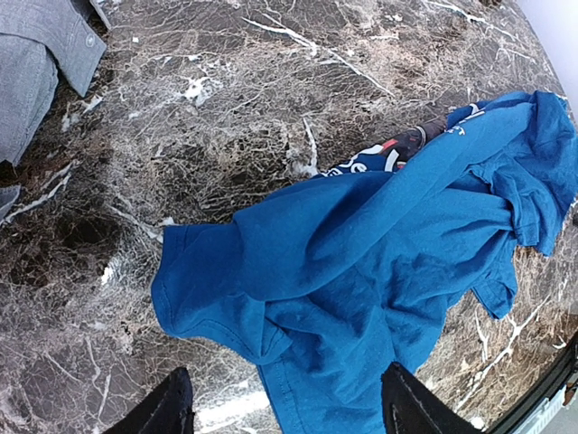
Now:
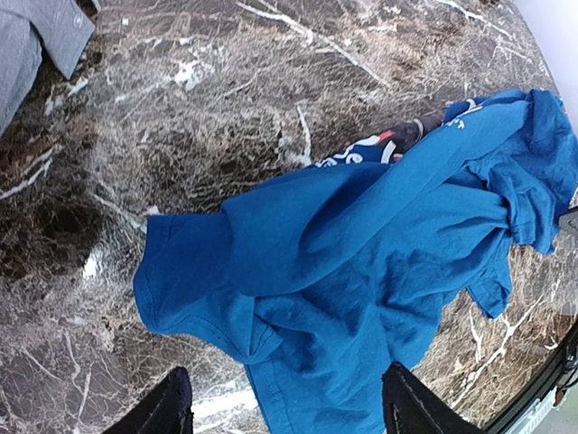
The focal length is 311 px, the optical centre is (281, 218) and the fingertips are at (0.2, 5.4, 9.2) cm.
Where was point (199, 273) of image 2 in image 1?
[213, 281]
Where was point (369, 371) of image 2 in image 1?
[376, 370]
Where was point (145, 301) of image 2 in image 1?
[163, 306]
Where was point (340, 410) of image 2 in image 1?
[348, 409]
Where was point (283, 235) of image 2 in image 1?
[290, 244]
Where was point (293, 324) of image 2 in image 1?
[302, 326]
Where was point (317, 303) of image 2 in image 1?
[325, 306]
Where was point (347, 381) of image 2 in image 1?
[354, 380]
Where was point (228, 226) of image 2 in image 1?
[239, 236]
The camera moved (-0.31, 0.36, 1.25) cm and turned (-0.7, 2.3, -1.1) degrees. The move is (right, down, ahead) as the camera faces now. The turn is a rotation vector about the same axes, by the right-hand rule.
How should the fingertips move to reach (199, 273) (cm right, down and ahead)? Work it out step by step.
In image 1: (213, 281)
Lens distortion: small
Without the rotation = (213, 281) rotated by (0.7, -2.3, 1.1) degrees = (199, 276)
Parallax in y = 276 − 273 = 3 px, too small to triangulate
Depth by eye ≈ 15.7 cm
Right of the camera ≈ -4.3 cm
Down from the camera ≈ 2.9 cm
From the fingertips = (right, down, depth) − fingertips = (-4.3, 2.9, 15.7) − (0.2, 5.4, 9.2) = (-4.5, -2.5, 6.5) cm
Is that point where the fingertips would close? no
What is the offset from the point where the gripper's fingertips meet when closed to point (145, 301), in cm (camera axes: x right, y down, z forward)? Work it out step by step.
In image 1: (163, 306)
Lens distortion: too large to triangulate
Depth by eye ≈ 17.3 cm
Right of the camera ≈ -8.3 cm
Down from the camera ≈ 5.1 cm
From the fingertips = (right, down, depth) − fingertips = (-8.3, 5.1, 17.3) − (0.2, 5.4, 9.2) = (-8.5, -0.3, 8.1) cm
Is that point where the fingertips would close? no
